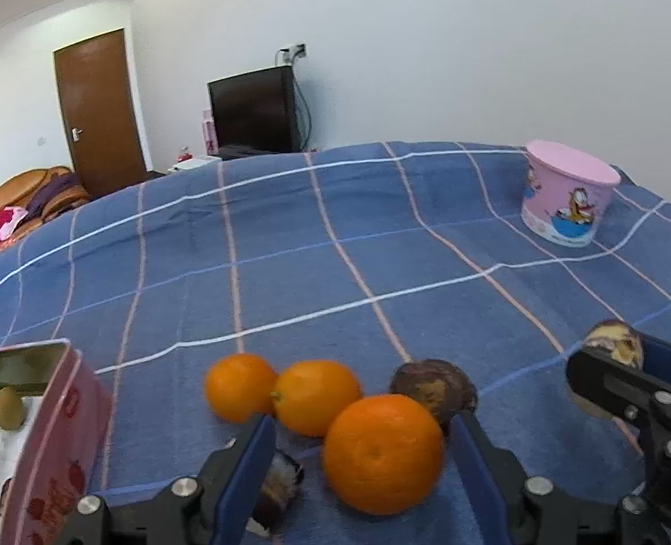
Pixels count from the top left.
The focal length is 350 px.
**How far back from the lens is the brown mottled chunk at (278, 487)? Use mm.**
around 109 mm

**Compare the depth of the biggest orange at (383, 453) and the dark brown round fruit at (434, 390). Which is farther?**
the dark brown round fruit

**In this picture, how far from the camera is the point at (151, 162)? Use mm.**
around 3769 mm

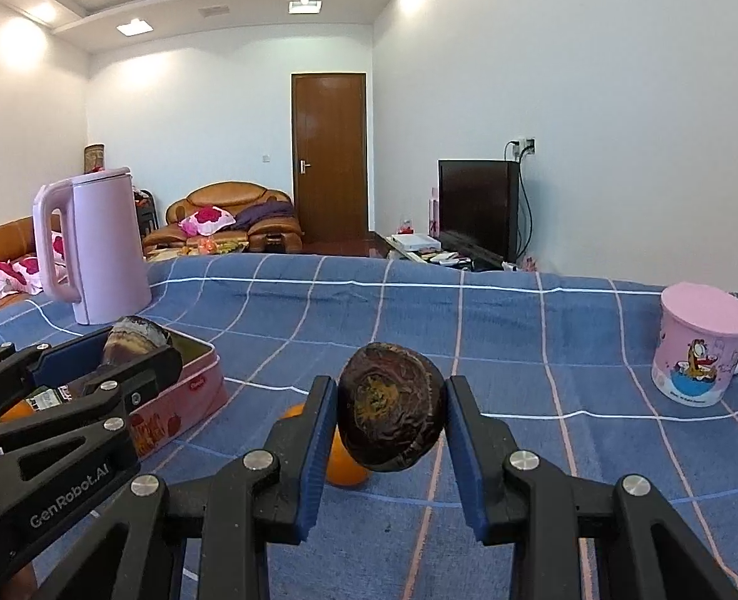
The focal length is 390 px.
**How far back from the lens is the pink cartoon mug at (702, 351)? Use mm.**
around 223 mm

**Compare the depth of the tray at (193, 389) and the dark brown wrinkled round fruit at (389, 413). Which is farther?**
the tray

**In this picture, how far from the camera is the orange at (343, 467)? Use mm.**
around 208 mm

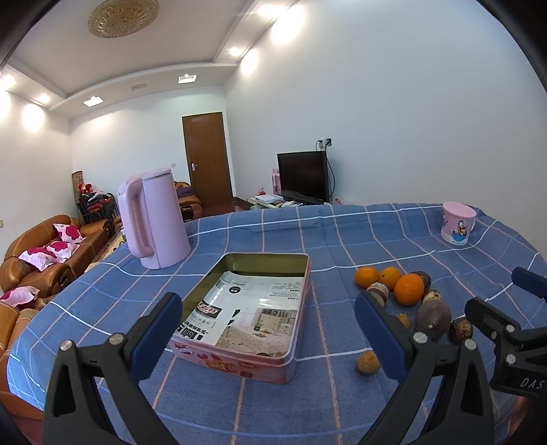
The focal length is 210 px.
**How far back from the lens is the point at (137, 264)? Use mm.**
around 445 mm

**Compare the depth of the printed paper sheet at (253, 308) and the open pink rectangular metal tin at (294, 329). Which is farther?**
the printed paper sheet

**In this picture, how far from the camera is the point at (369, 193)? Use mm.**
around 1452 mm

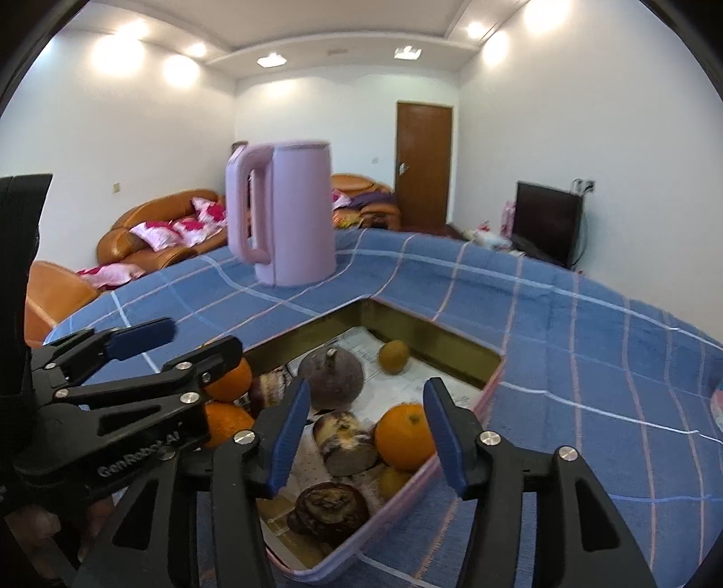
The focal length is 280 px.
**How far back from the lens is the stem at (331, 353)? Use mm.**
around 177 mm

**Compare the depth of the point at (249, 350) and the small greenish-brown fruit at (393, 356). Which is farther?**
the small greenish-brown fruit at (393, 356)

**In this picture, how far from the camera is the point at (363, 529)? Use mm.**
around 88 mm

